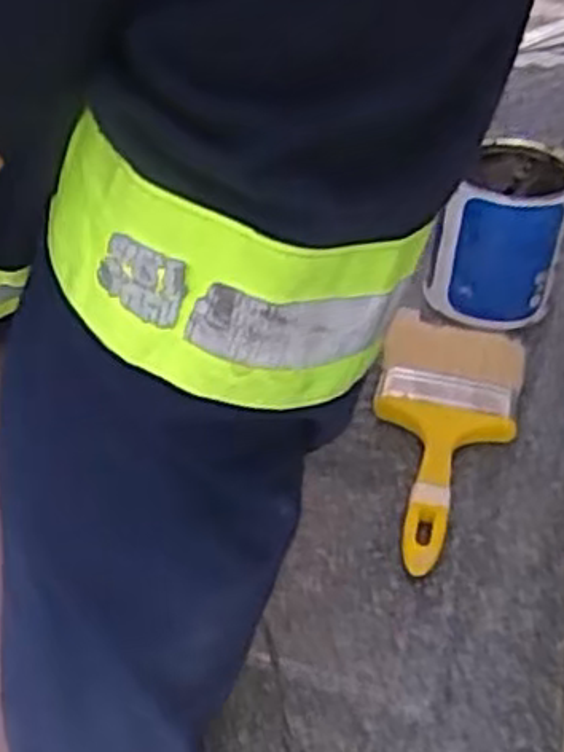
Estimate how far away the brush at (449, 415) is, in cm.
69.4
